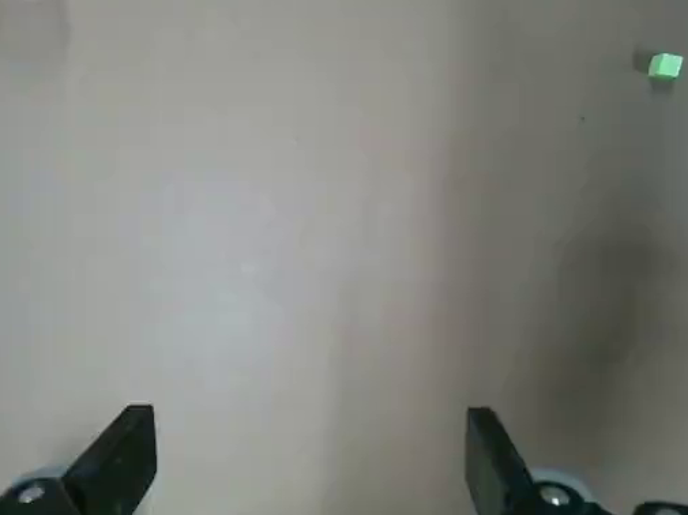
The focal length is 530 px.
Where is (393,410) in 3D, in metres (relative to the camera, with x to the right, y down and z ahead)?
(0.058, 0.182, 0.632)

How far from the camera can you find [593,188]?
1.885 feet

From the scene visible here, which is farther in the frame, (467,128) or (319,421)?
(319,421)

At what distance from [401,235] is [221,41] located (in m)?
0.288

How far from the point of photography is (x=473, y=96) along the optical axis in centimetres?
56.2

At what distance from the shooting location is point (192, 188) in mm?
594

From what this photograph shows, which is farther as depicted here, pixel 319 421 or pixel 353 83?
pixel 319 421

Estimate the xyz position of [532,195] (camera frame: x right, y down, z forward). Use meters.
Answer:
(0.207, -0.068, 0.579)

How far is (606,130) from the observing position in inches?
22.15

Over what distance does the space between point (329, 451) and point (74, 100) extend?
504 millimetres

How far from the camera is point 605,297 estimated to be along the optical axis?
0.593 meters

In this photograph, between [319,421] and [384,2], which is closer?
[384,2]

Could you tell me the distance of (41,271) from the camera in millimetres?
619

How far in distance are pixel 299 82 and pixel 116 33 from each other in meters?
0.208

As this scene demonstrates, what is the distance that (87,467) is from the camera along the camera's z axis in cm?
10.9

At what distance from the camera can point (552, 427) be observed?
627 millimetres

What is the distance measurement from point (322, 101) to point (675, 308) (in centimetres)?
45.5

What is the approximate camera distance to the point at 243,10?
0.557m

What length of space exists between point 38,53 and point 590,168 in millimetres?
621

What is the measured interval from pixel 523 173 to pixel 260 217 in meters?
0.294

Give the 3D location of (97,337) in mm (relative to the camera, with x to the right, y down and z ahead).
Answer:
(-295, 95, 631)
